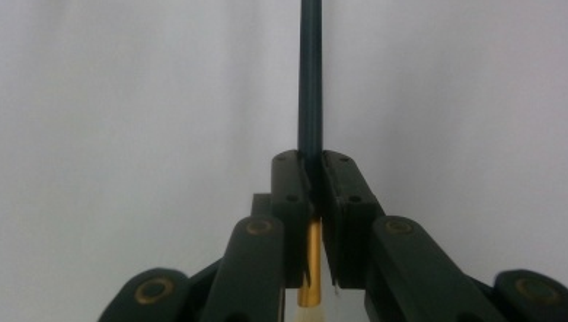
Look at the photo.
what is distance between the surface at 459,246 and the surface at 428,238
Roughly 0.095 meters
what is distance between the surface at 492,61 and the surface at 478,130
Roughly 0.032 meters
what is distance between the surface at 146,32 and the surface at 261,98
Roughly 0.058 meters
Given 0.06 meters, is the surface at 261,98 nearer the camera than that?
No
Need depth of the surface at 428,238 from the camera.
Roughly 0.068 meters
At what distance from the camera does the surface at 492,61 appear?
Roughly 0.144 meters
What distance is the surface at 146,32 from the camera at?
Roughly 0.136 meters
